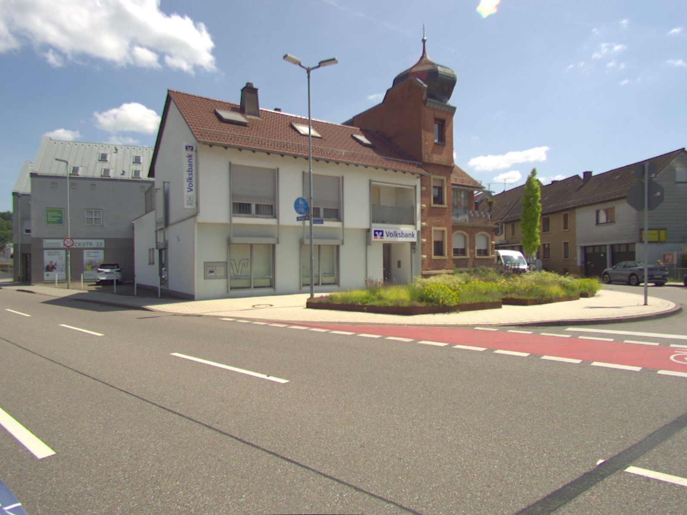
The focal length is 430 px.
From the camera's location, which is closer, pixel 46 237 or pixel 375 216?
pixel 375 216

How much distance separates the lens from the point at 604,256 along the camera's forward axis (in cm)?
3829

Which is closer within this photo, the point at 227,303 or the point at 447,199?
the point at 227,303

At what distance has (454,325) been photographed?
33.2 ft

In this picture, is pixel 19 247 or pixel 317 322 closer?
pixel 317 322

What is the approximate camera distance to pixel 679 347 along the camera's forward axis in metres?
7.37

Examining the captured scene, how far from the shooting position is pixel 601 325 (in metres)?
9.97

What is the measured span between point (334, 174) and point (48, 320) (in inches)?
503

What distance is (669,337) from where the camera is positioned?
27.2ft

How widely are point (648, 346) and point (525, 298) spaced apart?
634cm

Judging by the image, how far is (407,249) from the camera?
77.4 feet

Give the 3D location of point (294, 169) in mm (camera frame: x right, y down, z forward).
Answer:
(-2169, -3773, 18829)

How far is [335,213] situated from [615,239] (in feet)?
90.3

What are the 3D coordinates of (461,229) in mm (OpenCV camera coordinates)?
(7362, -1677, 27354)

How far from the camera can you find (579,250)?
1616 inches

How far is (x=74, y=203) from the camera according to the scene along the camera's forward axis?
1307 inches

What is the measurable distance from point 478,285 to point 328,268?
7.85m

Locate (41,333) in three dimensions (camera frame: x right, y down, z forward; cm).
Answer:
(-706, 173, 959)

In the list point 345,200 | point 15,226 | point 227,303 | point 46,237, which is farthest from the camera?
point 15,226

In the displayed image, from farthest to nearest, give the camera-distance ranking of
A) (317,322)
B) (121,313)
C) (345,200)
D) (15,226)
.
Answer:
(15,226) → (345,200) → (121,313) → (317,322)

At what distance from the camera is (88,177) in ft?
111

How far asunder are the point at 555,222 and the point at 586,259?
18.4 ft

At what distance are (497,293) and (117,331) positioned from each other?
11.9 meters
